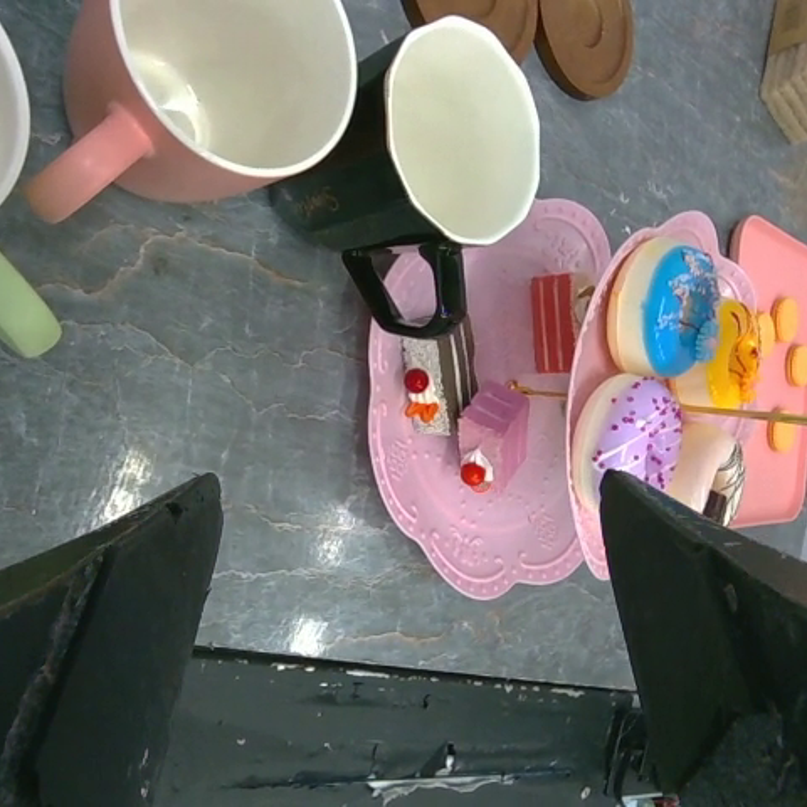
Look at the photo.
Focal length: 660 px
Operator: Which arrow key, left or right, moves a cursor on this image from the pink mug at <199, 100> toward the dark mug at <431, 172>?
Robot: right
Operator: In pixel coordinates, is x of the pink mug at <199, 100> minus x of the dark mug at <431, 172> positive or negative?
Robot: negative
